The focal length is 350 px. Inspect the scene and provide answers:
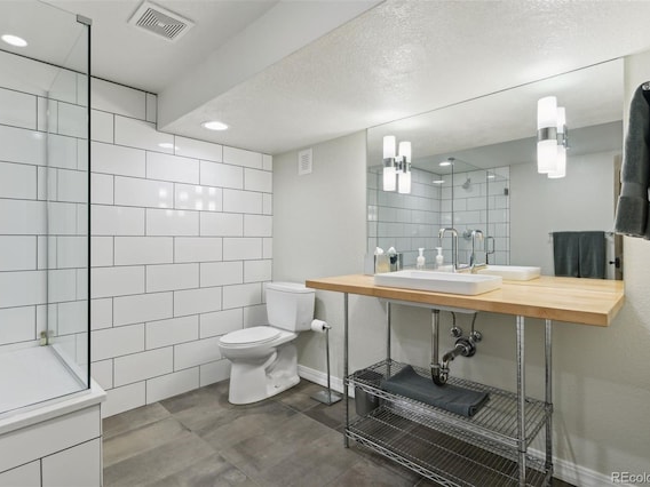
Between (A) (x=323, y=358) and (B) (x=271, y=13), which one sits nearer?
(B) (x=271, y=13)

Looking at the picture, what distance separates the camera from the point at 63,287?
1631mm

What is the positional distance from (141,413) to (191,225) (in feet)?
4.35

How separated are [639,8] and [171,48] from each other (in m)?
2.05

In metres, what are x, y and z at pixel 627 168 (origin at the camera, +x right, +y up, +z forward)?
(0.85, 0.21, 1.00)

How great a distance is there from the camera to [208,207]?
275 centimetres

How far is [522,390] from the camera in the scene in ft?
4.68

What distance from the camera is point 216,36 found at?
1.80 meters

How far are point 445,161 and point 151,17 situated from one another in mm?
1734

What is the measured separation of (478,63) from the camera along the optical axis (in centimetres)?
156

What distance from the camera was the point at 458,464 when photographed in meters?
1.82

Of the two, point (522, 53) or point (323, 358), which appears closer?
point (522, 53)

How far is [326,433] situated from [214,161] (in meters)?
2.12

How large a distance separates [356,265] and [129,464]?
175cm

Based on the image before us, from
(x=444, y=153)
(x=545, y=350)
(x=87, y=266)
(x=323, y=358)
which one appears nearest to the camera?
(x=87, y=266)

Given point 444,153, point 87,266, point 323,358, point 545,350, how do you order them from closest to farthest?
point 87,266 < point 545,350 < point 444,153 < point 323,358

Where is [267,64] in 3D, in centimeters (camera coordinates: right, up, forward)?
(-27, 83, 161)

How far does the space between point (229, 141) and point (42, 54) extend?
1.25m

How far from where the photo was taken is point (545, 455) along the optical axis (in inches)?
68.6

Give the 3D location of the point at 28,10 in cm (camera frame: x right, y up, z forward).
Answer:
(-130, 102, 151)

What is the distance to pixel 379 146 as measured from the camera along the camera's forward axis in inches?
95.8

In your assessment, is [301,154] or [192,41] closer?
[192,41]

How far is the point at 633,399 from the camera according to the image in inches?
60.0
